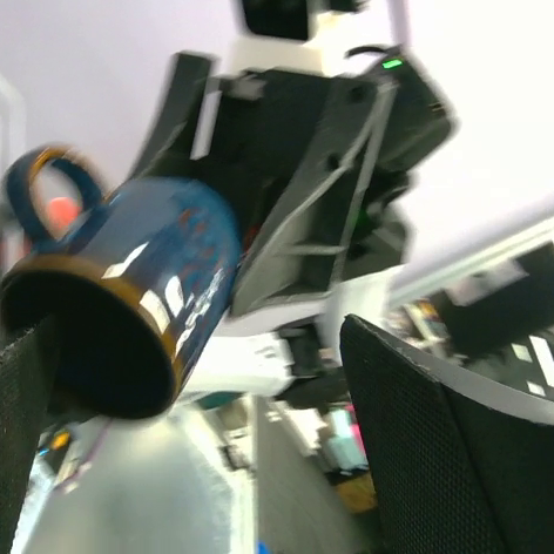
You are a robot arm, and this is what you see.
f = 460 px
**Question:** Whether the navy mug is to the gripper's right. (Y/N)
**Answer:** N

